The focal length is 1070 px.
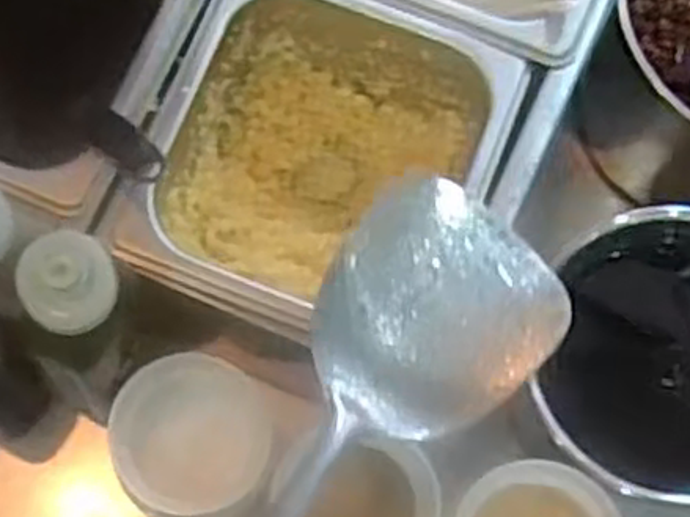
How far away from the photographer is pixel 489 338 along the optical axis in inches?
17.69

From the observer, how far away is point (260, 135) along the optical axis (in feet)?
2.011

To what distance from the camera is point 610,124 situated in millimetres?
669

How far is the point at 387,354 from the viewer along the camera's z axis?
1.432ft

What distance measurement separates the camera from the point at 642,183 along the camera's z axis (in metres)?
0.661

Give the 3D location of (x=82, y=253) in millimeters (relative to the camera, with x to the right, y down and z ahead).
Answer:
(-110, -2, 444)

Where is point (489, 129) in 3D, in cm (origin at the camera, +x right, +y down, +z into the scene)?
(6.8, -6.1, 54.4)

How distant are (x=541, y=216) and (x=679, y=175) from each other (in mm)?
80

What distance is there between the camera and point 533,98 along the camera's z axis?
556mm

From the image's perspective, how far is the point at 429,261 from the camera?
445 mm

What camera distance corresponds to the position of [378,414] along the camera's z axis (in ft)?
1.427

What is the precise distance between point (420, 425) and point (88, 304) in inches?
5.80

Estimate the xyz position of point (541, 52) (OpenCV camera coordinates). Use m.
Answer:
(0.093, -0.098, 0.555)

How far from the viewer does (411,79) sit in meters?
0.594

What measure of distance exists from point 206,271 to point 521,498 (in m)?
0.216
